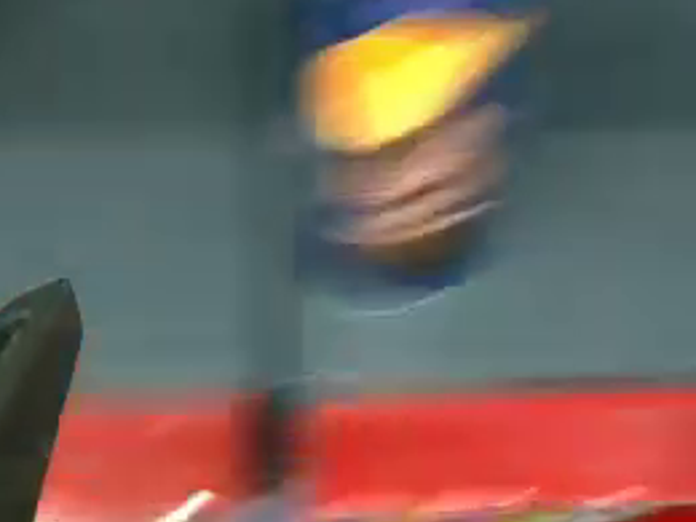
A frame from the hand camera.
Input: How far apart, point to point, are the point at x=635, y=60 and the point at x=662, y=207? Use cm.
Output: 11.7 cm
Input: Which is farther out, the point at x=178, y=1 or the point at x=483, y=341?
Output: the point at x=178, y=1
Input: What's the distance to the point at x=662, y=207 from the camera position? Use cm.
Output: 35.1 cm
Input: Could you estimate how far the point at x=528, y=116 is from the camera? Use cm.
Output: 39.5 cm
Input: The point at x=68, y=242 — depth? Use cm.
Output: 32.5 cm
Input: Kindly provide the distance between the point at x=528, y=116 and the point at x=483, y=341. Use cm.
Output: 14.2 cm
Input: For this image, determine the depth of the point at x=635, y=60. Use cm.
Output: 43.8 cm
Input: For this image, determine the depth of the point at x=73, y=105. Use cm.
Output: 39.0 cm
